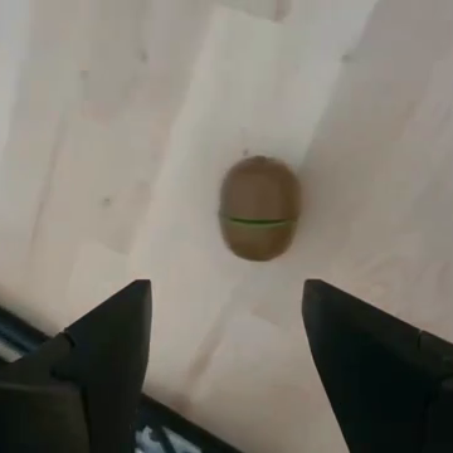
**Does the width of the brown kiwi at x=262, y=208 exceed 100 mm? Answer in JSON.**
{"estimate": false}

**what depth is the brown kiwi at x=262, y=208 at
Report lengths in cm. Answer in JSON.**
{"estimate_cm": 24.0}

